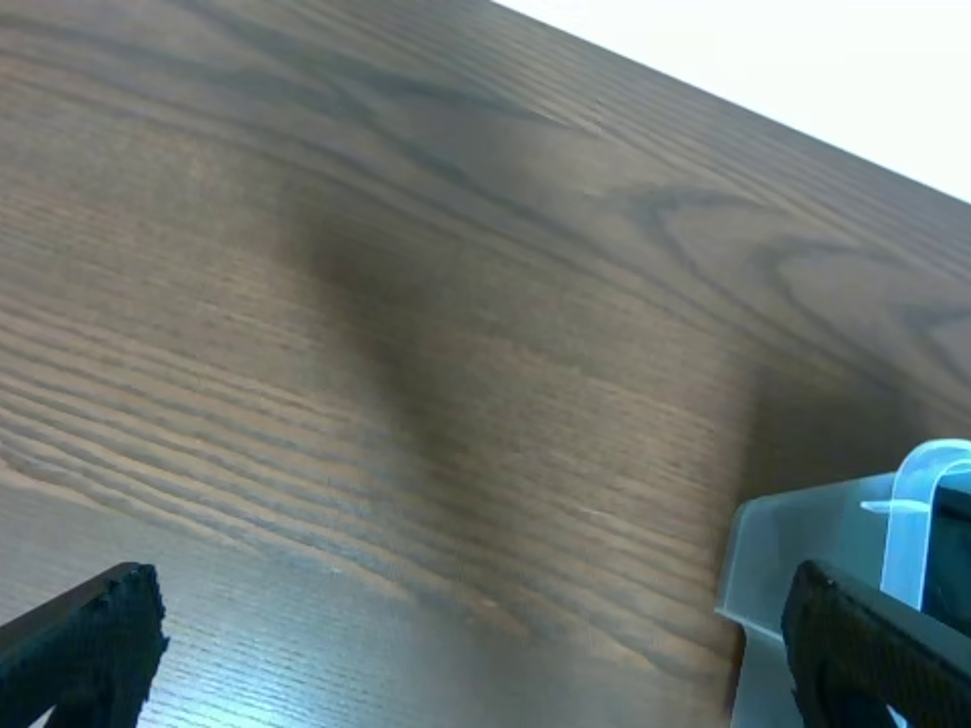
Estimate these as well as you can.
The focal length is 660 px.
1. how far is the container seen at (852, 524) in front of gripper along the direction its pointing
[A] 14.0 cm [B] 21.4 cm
[A]
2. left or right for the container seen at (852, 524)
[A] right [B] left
[A]
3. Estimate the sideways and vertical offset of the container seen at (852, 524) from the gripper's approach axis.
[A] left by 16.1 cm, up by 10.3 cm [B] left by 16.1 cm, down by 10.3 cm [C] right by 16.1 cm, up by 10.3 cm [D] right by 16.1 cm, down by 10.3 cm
[D]
